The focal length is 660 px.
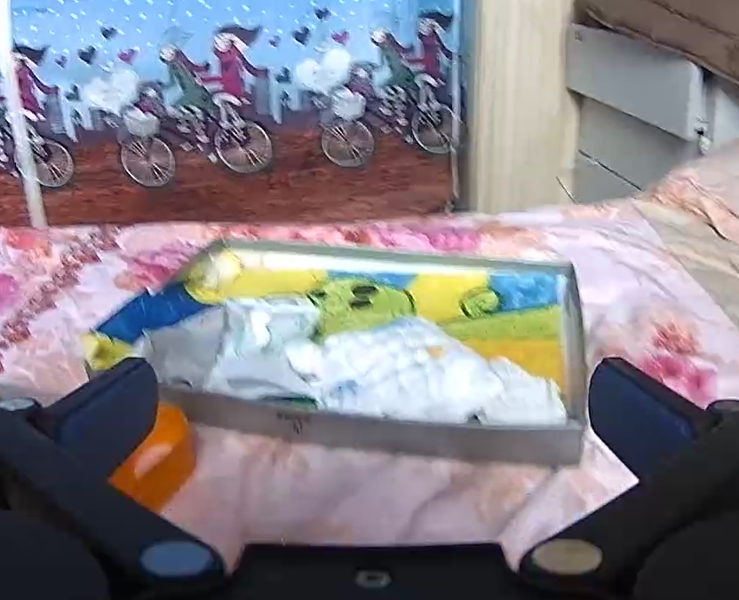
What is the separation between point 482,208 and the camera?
1.304 metres

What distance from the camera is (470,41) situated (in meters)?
1.170

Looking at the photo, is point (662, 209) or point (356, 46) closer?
point (662, 209)

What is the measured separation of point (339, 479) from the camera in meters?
0.390

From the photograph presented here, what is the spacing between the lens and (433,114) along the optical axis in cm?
120.7

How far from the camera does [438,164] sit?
1253 millimetres

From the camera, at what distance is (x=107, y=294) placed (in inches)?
24.32

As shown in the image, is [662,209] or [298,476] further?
[662,209]

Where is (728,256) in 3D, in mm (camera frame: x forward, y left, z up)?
(649, -393, 41)

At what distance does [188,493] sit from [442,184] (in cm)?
98.6

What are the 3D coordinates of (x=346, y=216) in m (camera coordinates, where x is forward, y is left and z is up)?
(1.261, 0.044, 0.160)

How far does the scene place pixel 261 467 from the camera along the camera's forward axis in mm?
403

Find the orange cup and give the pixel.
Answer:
[154,457]

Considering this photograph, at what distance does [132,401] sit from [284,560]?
2.51 inches

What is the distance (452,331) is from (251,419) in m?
0.194

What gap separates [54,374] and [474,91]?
96.2 centimetres

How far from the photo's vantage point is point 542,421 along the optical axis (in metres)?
0.417

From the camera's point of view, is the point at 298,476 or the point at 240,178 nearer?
the point at 298,476
